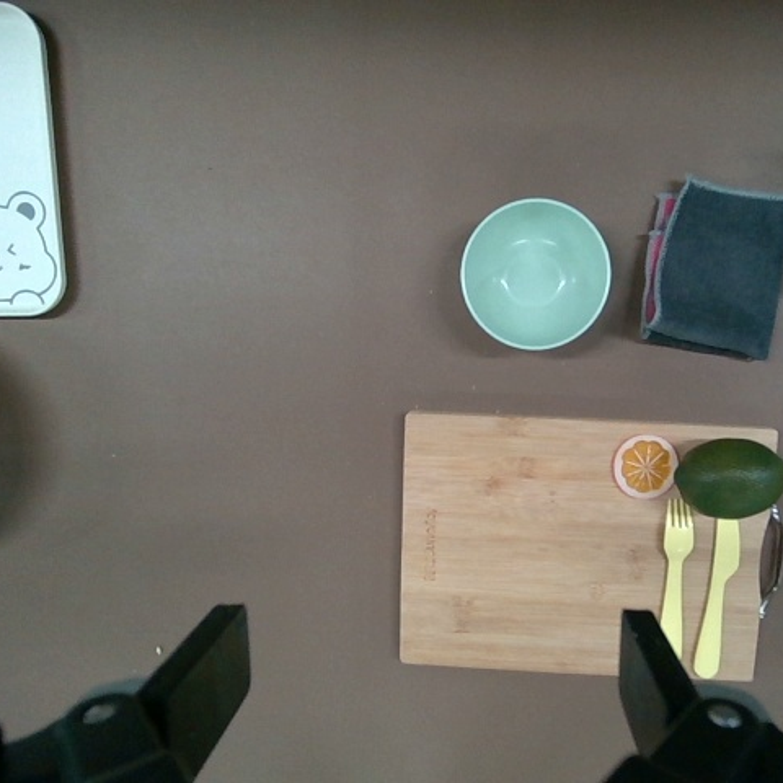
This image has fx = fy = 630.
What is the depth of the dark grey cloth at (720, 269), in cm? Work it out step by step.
Actual size ≈ 11.4 cm
Opposite edges: (649, 256), (780, 280)
Size in pixels = sqrt((780 - 649)^2 + (280 - 256)^2) = 133 px
Depth = focal length * actual size / size in pixels = 630 * 11.4 / 133 = 54.0 cm
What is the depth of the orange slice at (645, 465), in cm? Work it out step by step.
Actual size ≈ 5.7 cm
Opposite edges: (645, 434), (645, 498)
Size in pixels = 498 - 434 = 64 px
Depth = focal length * actual size / size in pixels = 630 * 5.7 / 64 = 56.1 cm
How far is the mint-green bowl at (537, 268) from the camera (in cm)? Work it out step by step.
Actual size ≈ 12.3 cm
Opposite edges: (535, 199), (535, 349)
Size in pixels = 349 - 199 = 150 px
Depth = focal length * actual size / size in pixels = 630 * 12.3 / 150 = 51.7 cm
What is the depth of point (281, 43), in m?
0.55
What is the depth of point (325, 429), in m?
0.58
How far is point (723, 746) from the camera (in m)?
0.10
